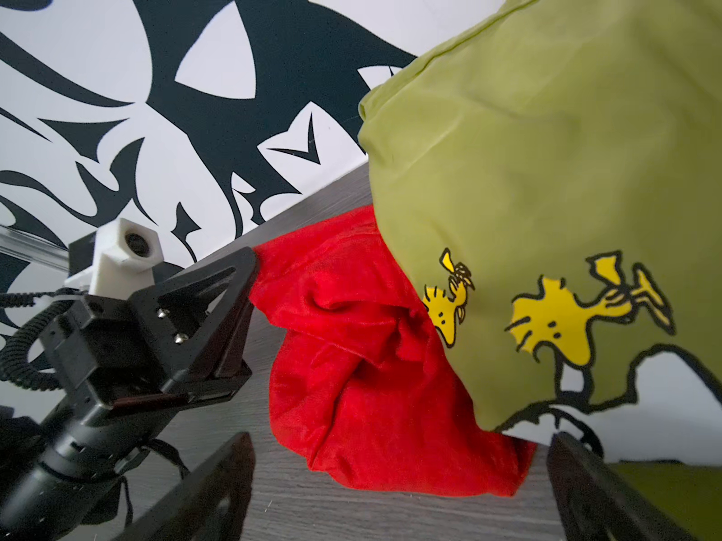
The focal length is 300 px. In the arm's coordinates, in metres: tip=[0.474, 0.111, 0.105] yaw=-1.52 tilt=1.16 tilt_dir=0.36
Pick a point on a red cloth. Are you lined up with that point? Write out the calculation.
Red cloth: pixel (365, 352)
Where the gripper would land if lowered straight down: (482, 459)
Gap right in the picture ~ -0.055 m
Gap up in the picture ~ 0.053 m
Picture right, in the arm's axes = (cos(yaw), sin(yaw)) = (cos(-1.52), sin(-1.52)) = (0.051, -0.999)
Picture up, in the arm's axes = (-sin(yaw), cos(yaw)) = (0.999, 0.051)
Move = gap right * picture right + gap up * picture up = -0.055 * (0.051, -0.999) + 0.053 * (0.999, 0.051) = (0.050, 0.058) m
New position = tip + move = (0.474, 0.111) + (0.050, 0.058) = (0.524, 0.169) m
Distance to move = sqrt(0.050**2 + 0.058**2) = 0.077 m
Lined up (within 0.02 m)? 0.077 >= 0.02, so no
